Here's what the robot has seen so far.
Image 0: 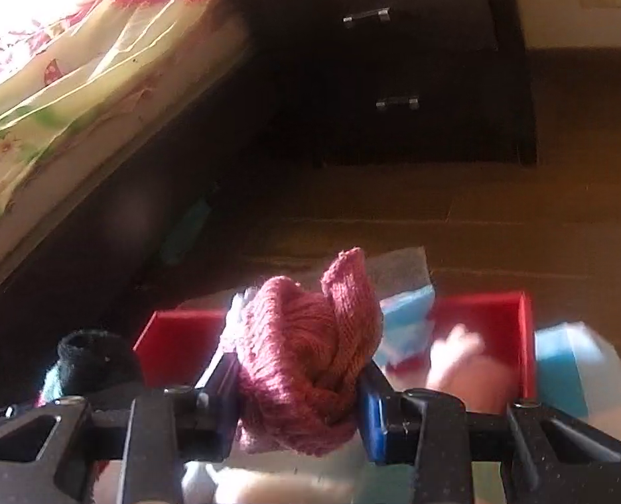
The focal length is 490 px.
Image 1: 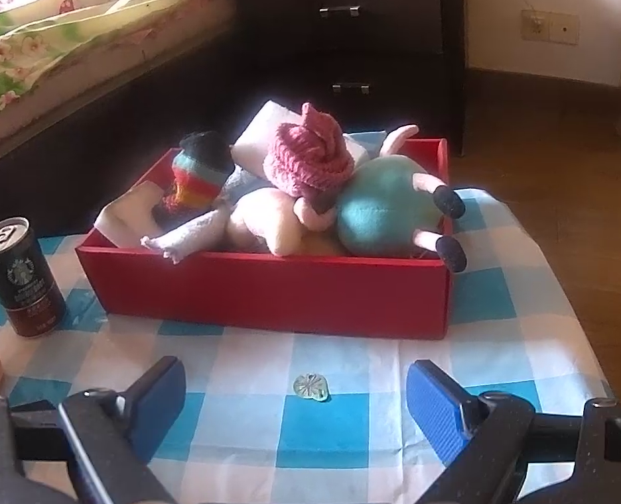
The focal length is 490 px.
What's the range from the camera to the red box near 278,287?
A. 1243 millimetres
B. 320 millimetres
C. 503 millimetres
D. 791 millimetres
B.

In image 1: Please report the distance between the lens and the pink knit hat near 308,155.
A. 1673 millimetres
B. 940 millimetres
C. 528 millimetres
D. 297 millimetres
D.

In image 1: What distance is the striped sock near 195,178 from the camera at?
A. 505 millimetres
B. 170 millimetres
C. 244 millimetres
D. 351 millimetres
D.

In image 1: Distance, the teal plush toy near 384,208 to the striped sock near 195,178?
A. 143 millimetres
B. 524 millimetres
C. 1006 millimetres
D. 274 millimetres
A.

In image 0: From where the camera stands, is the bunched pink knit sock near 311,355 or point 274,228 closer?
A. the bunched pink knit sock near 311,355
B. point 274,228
A.

